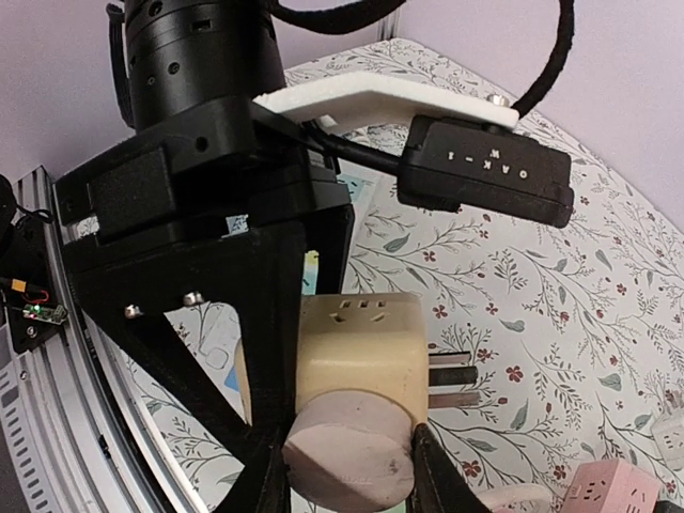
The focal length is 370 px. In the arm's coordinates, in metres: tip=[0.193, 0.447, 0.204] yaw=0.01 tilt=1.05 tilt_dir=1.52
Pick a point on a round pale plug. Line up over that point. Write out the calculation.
Round pale plug: at (347, 459)
Spot straight below the gripper: (347, 442)
Offset right in the picture ≈ -0.001 m
Offset up in the picture ≈ -0.006 m
Picture right, in the arm's axes = (cos(yaw), sin(yaw)) = (cos(0.01), sin(0.01)) = (1.000, 0.010)
Picture up, in the arm's axes = (-sin(yaw), cos(yaw)) = (-0.010, 1.000)
Move = offset right × picture right + offset up × picture up = -0.001 × (1.000, 0.010) + (-0.006) × (-0.010, 1.000) = (-0.001, -0.006) m
New position = tip + move = (0.193, 0.447) + (-0.001, -0.006) = (0.192, 0.441) m
Length of the move = √((-0.001)² + (-0.006)²) = 0.006 m
Lined up before the move (within 0.02 m)? 0.006 < 0.02, so yes
